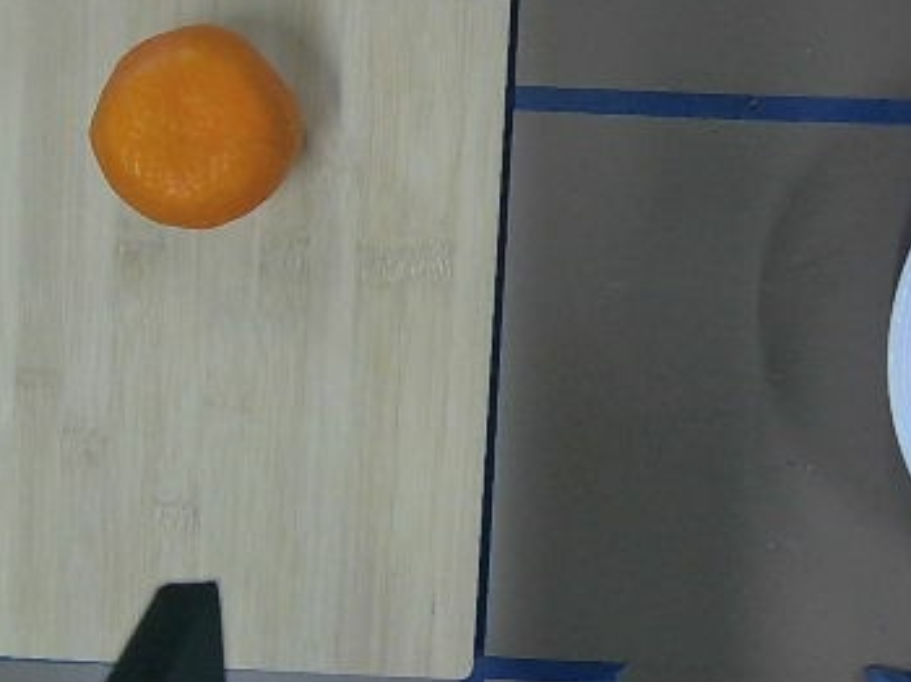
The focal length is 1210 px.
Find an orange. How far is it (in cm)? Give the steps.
Pixel: (193, 126)
Edges: (129, 49), (258, 206)
Span in pixels = √((258 − 129)² + (206 − 49)²) = 203 px
Physical span ≈ 7.1 cm
Depth = focal length × physical span ÷ span in pixels = 1210 × 7.1 ÷ 203 = 42.3 cm
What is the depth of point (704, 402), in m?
0.50
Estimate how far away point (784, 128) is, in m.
0.48
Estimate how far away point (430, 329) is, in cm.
48.5
